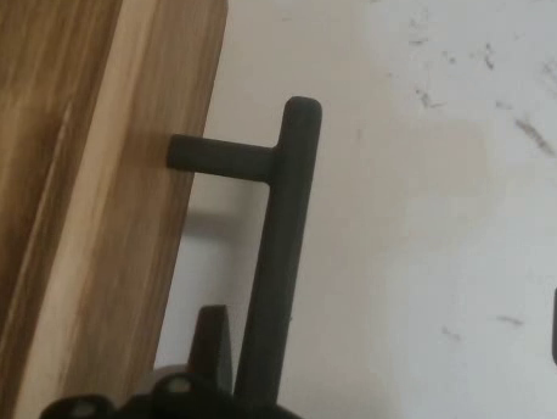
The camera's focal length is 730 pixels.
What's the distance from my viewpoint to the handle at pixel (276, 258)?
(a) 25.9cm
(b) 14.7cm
(a)
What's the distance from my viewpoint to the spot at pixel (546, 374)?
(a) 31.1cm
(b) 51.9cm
(a)
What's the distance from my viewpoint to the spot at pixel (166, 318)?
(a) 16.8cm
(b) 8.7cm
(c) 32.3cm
(c)
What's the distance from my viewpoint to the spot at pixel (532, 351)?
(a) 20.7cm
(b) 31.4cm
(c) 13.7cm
(b)
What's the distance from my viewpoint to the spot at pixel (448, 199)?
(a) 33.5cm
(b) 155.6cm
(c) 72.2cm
(a)
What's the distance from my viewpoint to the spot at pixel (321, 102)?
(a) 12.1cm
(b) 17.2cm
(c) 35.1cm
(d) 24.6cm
(c)
